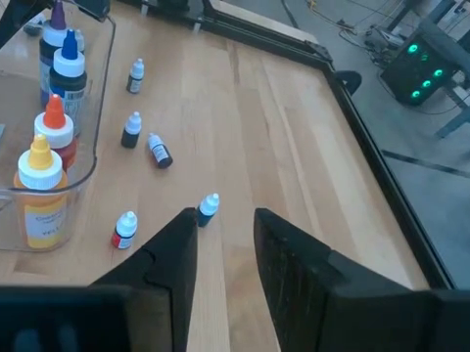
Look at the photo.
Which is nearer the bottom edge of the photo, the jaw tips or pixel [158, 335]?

Pixel [158, 335]

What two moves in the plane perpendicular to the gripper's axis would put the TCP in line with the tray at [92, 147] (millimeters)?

Left 124 mm / down 38 mm

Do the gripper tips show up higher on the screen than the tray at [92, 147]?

No

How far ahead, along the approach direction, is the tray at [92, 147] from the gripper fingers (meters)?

~0.243 m

